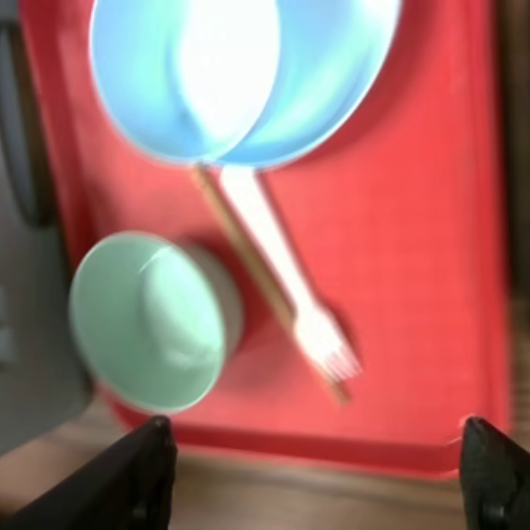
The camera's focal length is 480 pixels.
**Give me the fingertip distance to the pale green bowl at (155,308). Answer in m. Number only.**
0.282

**Given the gripper's current pointing direction, how far ahead of the fingertips is the white fork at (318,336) (m)? Number only.**
0.187

